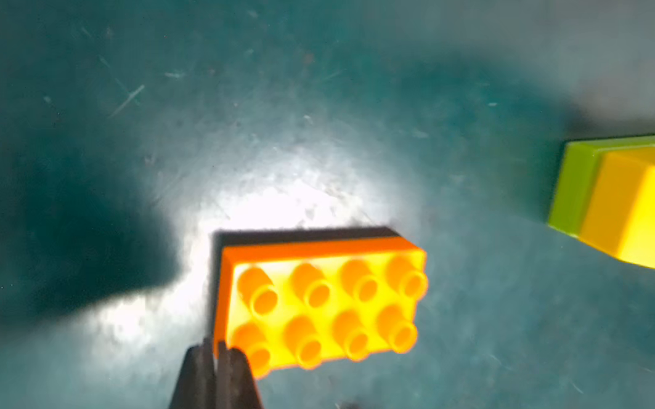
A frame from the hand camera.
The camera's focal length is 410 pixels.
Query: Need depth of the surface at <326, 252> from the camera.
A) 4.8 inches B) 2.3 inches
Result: A) 4.8 inches
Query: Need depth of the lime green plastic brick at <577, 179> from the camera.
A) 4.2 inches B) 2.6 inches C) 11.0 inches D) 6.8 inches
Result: D) 6.8 inches
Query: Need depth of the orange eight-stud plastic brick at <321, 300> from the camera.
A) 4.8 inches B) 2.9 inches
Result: A) 4.8 inches
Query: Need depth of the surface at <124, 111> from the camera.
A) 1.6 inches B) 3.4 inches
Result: B) 3.4 inches
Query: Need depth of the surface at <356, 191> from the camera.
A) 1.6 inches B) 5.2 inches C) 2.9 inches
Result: B) 5.2 inches
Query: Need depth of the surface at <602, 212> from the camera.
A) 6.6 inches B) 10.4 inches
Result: A) 6.6 inches
